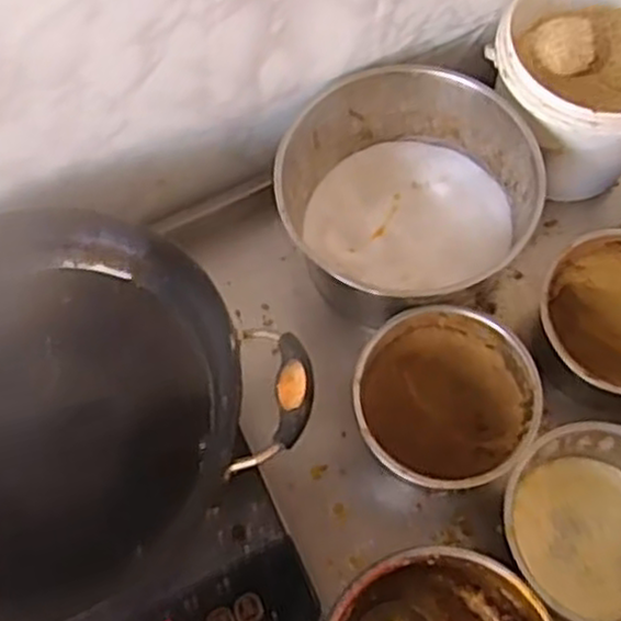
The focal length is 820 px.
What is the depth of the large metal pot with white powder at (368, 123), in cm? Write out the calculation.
Endpoints: (285, 232), (528, 126)
Actual size ≈ 24.8 cm
Size in pixels = √((528 − 285)² + (232 − 126)²) = 265 px
Depth = focal length × actual size ÷ size in pixels = 820 × 24.8 ÷ 265 = 76.7 cm
